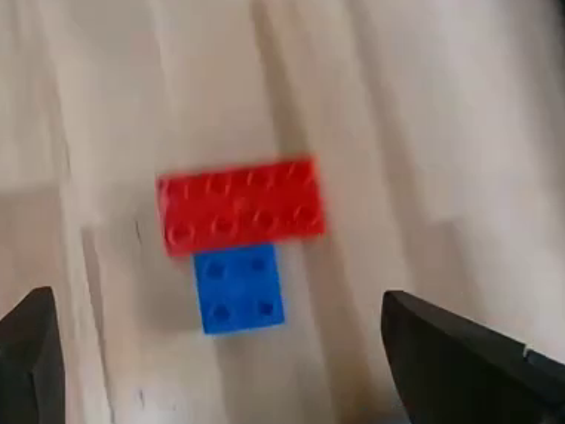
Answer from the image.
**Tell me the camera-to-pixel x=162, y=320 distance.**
About 0.197m.

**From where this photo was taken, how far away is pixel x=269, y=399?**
Roughly 0.198m.

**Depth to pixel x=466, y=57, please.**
It's 0.237m away.

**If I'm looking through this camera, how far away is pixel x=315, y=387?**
About 0.201m from the camera.

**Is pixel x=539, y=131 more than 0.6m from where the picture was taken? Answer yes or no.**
no

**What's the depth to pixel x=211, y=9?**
I'd say 0.223m.

